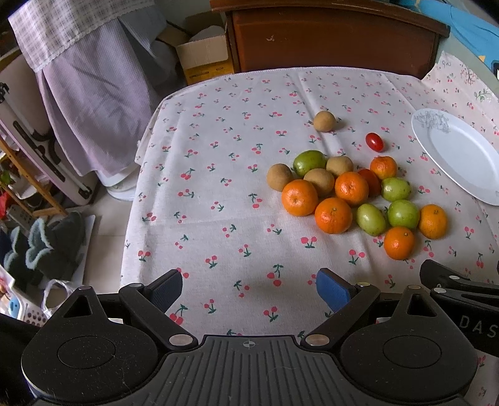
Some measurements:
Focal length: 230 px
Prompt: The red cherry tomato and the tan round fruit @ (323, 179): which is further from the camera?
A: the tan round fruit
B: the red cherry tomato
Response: B

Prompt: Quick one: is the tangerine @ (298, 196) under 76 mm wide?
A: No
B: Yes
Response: B

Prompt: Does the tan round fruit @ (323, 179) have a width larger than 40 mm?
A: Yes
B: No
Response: B

